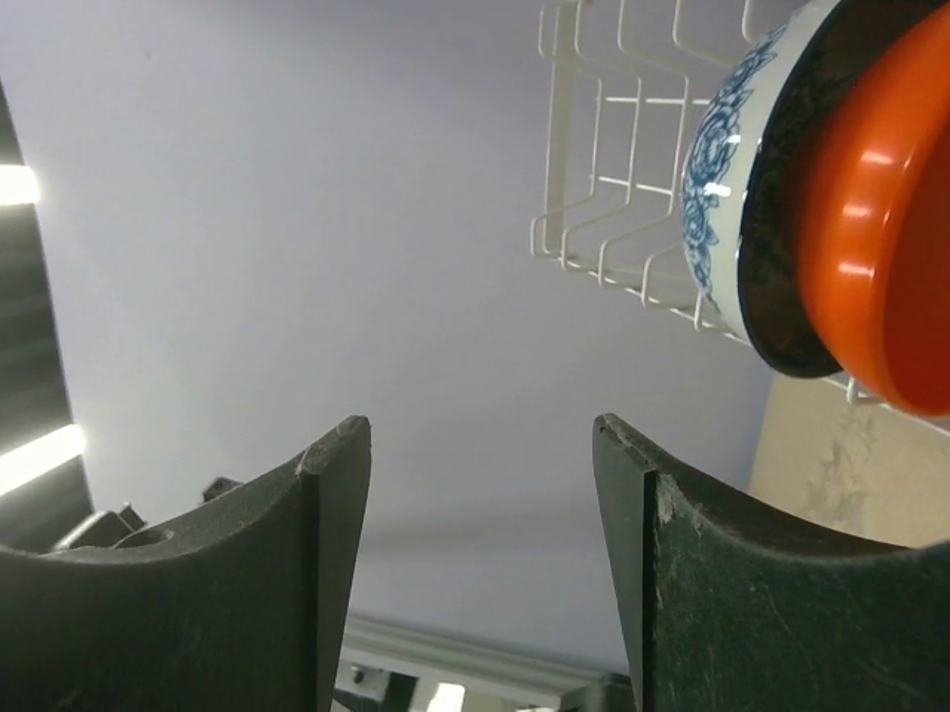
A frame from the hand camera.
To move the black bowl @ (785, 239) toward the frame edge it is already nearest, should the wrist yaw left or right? left
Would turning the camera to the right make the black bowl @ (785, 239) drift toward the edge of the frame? no
